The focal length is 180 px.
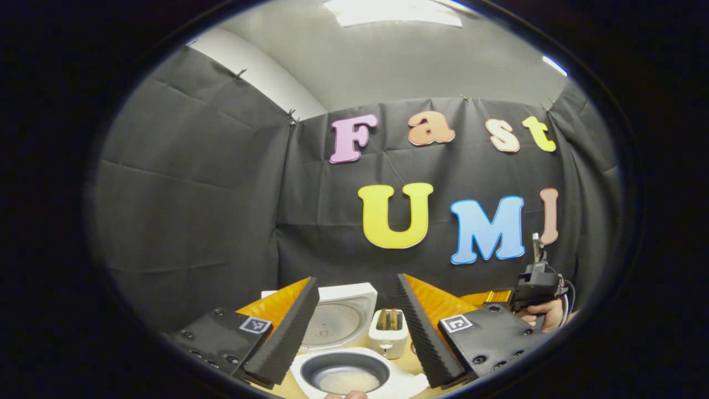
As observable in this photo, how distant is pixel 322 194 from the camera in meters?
0.96

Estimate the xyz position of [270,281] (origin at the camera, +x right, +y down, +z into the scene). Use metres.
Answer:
(-0.479, 0.511, 0.830)

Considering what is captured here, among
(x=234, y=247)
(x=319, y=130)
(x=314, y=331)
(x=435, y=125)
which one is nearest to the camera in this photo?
(x=314, y=331)

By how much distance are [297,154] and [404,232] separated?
2.838ft

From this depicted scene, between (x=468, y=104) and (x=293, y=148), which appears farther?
(x=293, y=148)

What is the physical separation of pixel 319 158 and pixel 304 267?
0.73 meters

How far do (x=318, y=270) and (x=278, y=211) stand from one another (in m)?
0.47

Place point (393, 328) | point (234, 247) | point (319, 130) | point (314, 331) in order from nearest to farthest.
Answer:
point (314, 331) < point (393, 328) < point (234, 247) < point (319, 130)

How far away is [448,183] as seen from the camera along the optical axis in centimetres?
73.8

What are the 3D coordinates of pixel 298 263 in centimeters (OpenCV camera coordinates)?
(-31.2, 38.8, 89.4)

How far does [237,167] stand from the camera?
0.74 m

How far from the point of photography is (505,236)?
0.55 metres

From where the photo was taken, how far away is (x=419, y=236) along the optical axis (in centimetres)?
74.5

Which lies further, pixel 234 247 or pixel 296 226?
pixel 296 226

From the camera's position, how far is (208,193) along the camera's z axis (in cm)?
57.7

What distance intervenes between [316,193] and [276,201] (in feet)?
0.88

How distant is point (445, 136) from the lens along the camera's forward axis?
780 millimetres

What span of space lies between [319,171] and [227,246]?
0.69 meters

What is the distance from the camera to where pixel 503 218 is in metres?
0.57

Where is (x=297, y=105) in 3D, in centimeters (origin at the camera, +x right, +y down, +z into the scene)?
(-73.3, -139.7, 186.8)

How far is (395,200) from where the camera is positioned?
83.4cm

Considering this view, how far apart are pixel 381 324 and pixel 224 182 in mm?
949

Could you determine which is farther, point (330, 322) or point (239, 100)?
point (239, 100)
